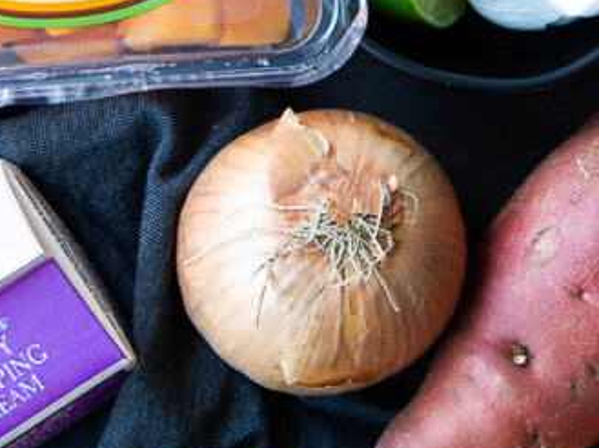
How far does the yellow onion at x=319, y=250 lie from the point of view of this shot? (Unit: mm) 520 millimetres
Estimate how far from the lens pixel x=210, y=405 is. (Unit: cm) 56.5 centimetres
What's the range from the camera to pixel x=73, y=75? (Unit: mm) 537 millimetres
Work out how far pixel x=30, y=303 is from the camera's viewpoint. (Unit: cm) 53.0 centimetres
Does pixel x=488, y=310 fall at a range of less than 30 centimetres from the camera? no
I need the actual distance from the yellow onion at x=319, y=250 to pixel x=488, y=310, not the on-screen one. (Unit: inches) 2.5 inches
